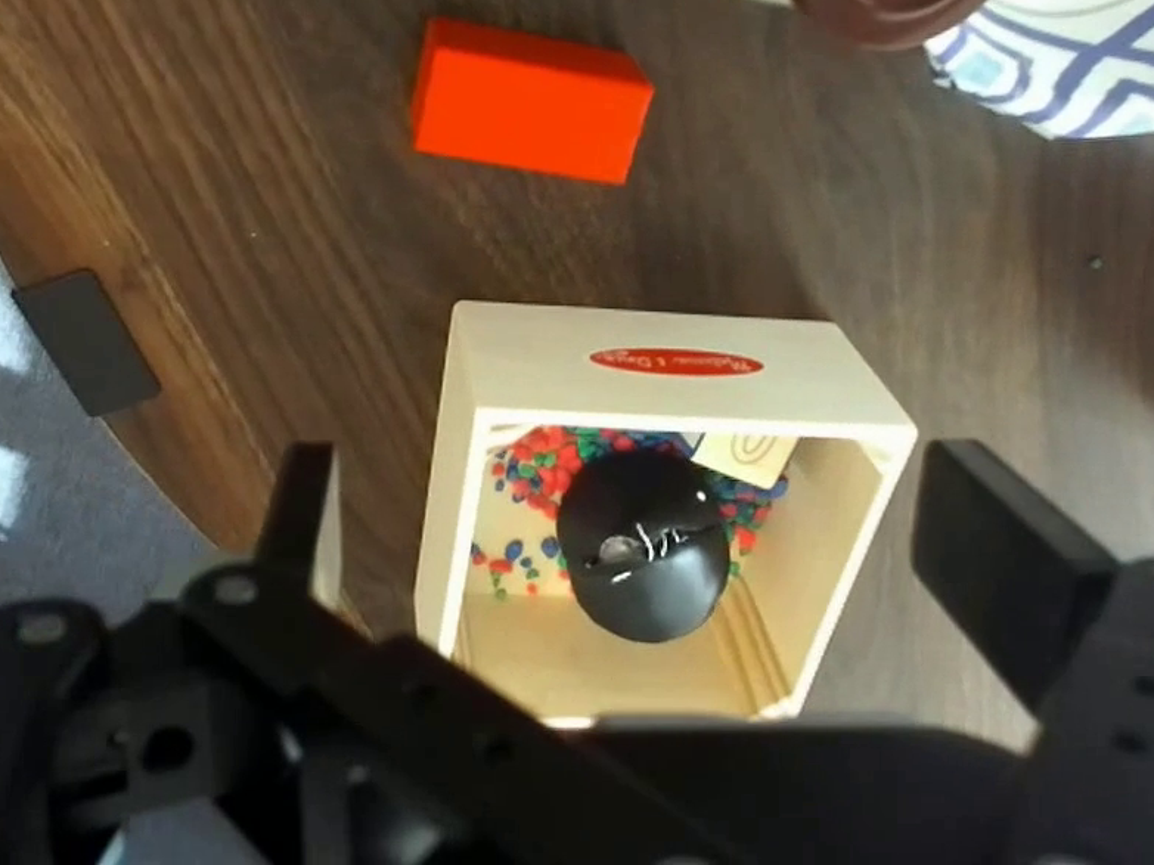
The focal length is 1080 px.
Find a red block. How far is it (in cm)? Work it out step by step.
Position in the image: (533, 105)
Edge pixels: (415, 82), (643, 122)
Size in the image = sqrt((643 - 415)**2 + (122 - 82)**2) = 231 px
Real size ~ 6.2 cm
Distance from the camera = focal length * real size / size in the image = 1080 * 6.2 / 231 = 29.0 cm
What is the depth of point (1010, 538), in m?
0.135
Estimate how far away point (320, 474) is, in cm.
14.5
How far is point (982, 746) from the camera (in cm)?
9.4
